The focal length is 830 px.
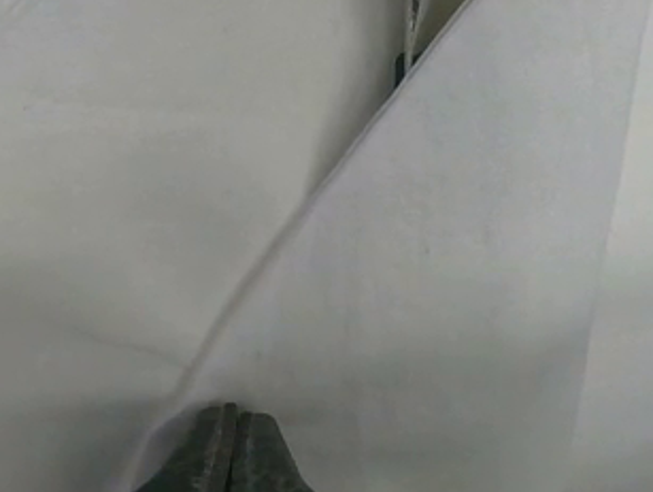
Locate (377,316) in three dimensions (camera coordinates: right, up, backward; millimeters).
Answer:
(9, -13, -154)

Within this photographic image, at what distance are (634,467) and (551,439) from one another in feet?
0.107

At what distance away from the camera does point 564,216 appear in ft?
0.547

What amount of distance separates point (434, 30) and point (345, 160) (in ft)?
0.083

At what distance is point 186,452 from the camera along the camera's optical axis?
11.6 centimetres

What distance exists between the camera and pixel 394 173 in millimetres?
146

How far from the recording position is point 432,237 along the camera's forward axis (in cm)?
15.4

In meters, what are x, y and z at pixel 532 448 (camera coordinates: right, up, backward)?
(0.046, -0.046, -0.187)

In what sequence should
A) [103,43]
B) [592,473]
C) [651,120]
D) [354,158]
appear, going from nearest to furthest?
[103,43], [354,158], [651,120], [592,473]

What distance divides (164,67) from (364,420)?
0.258 ft

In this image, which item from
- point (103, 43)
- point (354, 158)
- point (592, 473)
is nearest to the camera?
point (103, 43)

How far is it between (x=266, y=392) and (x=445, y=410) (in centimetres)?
4.2

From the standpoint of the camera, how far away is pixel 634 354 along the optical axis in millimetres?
191

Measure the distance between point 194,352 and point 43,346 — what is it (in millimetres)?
26

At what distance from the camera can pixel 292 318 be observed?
0.146 m

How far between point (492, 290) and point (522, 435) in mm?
40

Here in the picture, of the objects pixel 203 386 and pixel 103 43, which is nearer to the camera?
pixel 103 43

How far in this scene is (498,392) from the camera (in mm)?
176

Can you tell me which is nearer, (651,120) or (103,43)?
(103,43)

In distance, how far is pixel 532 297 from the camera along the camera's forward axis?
170 millimetres

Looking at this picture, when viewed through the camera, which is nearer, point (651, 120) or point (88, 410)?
point (88, 410)

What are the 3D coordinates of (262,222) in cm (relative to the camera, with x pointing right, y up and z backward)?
(-1.1, 0.4, -13.8)

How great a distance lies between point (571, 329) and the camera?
0.586 feet
